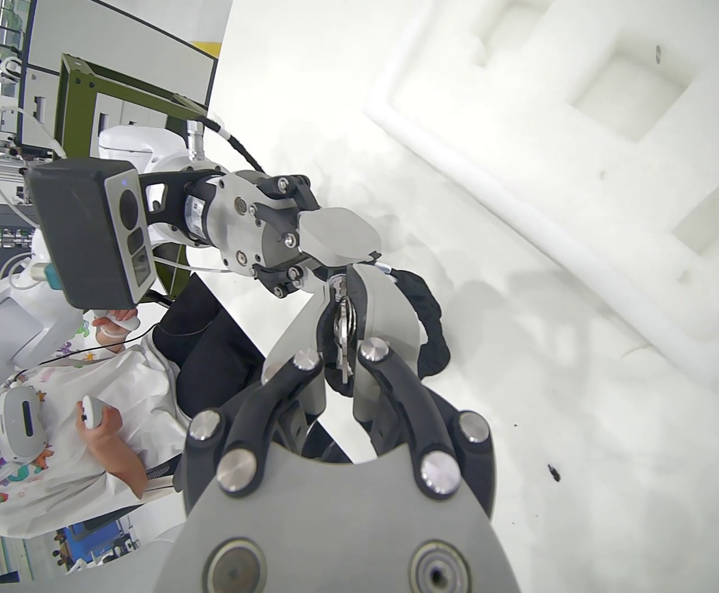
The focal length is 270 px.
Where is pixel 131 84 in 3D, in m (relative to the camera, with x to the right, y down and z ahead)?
(-0.678, -0.648, 0.787)

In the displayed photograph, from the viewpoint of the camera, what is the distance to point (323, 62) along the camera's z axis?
0.301 metres

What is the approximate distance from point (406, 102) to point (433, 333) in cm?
19.6

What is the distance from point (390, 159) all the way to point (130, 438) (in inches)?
33.33

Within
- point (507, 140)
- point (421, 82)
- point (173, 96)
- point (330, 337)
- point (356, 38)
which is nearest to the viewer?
point (330, 337)

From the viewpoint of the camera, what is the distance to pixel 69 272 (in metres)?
0.114

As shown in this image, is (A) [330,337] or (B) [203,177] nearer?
(A) [330,337]

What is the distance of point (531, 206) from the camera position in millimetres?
168

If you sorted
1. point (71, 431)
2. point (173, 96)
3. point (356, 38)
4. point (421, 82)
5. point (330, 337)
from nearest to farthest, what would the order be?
point (330, 337)
point (421, 82)
point (356, 38)
point (71, 431)
point (173, 96)

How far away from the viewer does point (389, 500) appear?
54 millimetres

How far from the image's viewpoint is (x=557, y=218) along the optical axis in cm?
16.1

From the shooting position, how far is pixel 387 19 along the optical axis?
0.246 metres

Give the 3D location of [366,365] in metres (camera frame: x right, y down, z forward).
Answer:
(0.006, 0.025, 0.085)

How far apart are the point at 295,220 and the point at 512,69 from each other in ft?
0.590

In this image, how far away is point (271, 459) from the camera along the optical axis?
6.1 cm

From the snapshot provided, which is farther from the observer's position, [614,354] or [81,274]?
[614,354]

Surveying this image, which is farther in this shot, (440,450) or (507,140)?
(507,140)

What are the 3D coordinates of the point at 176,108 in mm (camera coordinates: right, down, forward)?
(-455, -486, 688)

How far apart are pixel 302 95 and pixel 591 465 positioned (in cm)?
47.6

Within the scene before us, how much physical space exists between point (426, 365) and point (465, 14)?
0.923 ft

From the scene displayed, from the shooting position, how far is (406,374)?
0.264 feet

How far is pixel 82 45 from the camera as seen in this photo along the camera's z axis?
1095 millimetres

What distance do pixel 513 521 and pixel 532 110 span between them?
13.49 inches
